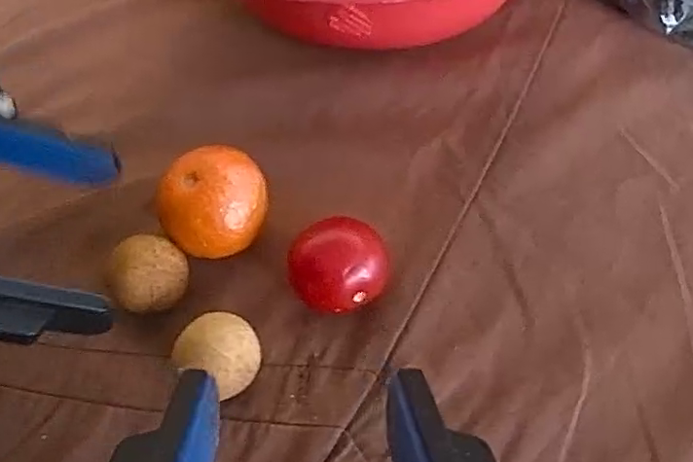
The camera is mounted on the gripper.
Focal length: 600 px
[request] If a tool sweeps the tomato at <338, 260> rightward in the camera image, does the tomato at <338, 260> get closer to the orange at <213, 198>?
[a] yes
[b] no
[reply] [b] no
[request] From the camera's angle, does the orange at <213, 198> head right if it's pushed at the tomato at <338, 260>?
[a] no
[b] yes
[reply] [b] yes
